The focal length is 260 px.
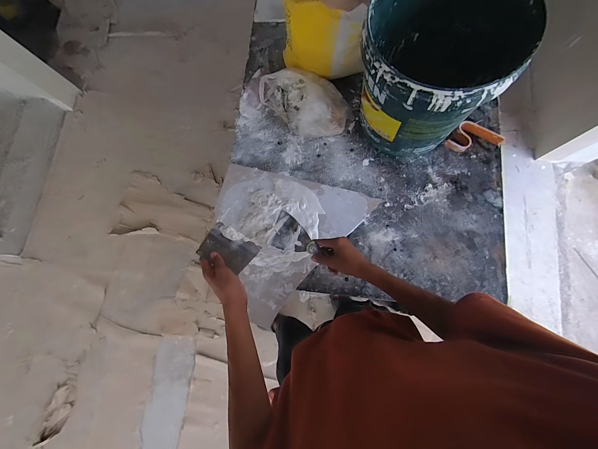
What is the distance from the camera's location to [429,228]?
732 millimetres

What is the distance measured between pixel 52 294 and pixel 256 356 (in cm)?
187.1

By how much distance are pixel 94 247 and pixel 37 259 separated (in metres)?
0.465

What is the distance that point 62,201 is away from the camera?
172.5cm

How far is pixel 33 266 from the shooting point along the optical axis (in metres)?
1.690

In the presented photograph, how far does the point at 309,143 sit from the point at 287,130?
3.31 inches

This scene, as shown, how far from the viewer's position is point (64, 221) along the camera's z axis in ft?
5.587

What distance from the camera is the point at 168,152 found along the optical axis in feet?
5.888

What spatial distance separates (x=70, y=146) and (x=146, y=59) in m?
0.846

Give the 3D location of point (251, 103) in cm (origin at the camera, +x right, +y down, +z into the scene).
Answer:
(-15.3, -39.3, 85.6)

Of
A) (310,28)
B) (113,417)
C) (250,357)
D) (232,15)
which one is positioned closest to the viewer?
(250,357)

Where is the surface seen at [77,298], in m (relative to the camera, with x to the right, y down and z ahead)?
(-1.396, 0.468, 1.660)

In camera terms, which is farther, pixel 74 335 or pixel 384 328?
pixel 74 335

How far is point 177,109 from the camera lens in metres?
1.914

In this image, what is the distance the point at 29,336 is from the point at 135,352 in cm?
67.1

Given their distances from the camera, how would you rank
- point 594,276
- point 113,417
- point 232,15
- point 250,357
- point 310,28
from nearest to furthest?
point 250,357 → point 310,28 → point 113,417 → point 594,276 → point 232,15

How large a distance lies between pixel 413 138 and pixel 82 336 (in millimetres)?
2035

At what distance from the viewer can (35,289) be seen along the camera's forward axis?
1.666 meters

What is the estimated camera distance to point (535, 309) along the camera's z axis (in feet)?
4.744

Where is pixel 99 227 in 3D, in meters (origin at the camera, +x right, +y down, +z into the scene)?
(-1.253, 0.019, 1.652)

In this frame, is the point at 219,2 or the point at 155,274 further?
the point at 219,2

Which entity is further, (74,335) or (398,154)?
(74,335)

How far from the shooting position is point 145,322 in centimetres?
155.8
